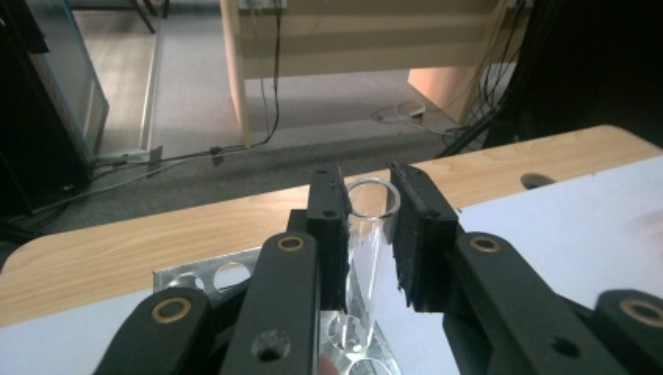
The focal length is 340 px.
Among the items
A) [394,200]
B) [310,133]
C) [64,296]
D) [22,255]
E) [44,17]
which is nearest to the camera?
[394,200]

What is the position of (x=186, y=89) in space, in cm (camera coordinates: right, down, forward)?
(-86.7, -58.7, 204.8)

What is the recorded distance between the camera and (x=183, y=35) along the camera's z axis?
9.290ft

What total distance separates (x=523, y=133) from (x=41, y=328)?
1.600 m

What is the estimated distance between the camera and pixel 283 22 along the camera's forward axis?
1.279 metres

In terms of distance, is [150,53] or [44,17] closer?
[44,17]

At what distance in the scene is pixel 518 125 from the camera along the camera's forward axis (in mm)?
1411

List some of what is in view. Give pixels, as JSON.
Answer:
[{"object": "metal rack", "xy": [202, 277]}, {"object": "clear test tube", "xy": [365, 264]}]

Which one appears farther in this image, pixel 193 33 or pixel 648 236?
pixel 193 33

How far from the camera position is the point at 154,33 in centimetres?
282.0

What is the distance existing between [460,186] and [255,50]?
3.777 feet

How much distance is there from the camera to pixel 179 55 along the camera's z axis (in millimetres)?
2476

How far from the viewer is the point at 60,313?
23.0 centimetres

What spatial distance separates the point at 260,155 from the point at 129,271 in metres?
1.284

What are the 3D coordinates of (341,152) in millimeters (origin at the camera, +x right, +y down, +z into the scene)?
(56, -161, 1601)

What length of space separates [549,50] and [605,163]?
1.015 metres

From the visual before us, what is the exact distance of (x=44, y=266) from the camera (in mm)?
280

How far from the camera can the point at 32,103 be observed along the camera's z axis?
1.041 meters
